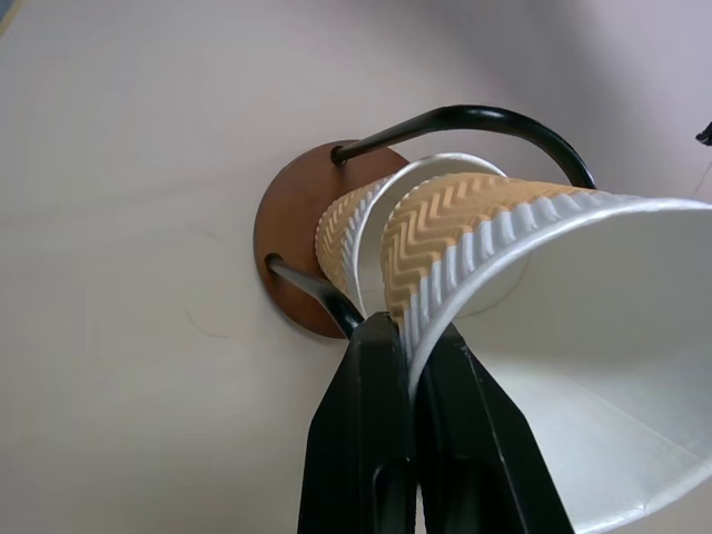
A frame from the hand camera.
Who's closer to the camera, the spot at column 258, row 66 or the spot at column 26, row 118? spot at column 26, row 118
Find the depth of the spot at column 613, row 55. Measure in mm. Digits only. 319
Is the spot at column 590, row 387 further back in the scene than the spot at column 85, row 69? no
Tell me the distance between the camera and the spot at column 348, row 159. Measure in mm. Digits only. 227
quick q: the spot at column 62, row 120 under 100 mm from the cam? no
